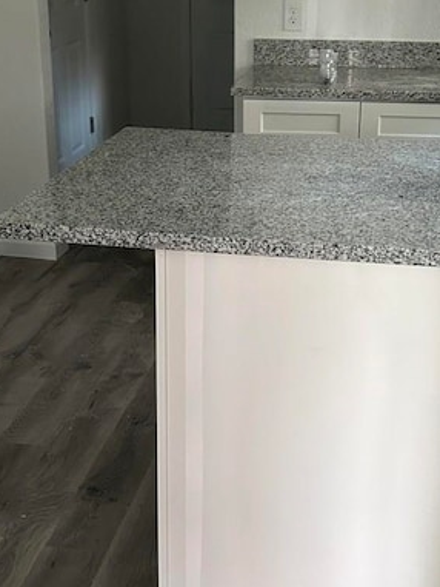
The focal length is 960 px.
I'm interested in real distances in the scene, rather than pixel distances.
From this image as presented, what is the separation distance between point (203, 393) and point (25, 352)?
1.67m

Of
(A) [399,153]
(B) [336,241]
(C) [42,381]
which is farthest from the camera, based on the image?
(C) [42,381]

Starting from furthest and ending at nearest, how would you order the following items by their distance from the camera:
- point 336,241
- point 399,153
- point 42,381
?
1. point 42,381
2. point 399,153
3. point 336,241

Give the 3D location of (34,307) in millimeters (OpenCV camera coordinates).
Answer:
(-729, 54, 3795)

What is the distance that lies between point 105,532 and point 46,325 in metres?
1.37

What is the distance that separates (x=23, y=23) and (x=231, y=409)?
272 centimetres

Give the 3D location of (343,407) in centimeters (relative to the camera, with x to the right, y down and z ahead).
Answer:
(23, 21, 181)

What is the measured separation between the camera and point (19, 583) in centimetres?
220

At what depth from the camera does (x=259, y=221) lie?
177 cm

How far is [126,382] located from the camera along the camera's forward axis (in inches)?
124

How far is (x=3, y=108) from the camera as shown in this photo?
4164mm

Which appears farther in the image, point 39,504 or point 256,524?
point 39,504

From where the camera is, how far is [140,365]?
3.26 meters

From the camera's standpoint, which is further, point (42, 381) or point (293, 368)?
point (42, 381)

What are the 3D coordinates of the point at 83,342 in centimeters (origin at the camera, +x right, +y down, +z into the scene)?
(-49, 18, 346)

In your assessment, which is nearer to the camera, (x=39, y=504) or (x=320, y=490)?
(x=320, y=490)

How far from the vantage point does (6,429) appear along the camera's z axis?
2849 millimetres

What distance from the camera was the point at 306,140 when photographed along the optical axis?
2484mm

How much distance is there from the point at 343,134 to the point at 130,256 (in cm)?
134

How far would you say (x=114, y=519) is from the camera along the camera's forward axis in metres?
2.42

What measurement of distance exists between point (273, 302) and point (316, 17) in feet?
7.64

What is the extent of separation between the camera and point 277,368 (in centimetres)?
181

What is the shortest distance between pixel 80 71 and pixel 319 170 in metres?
3.11
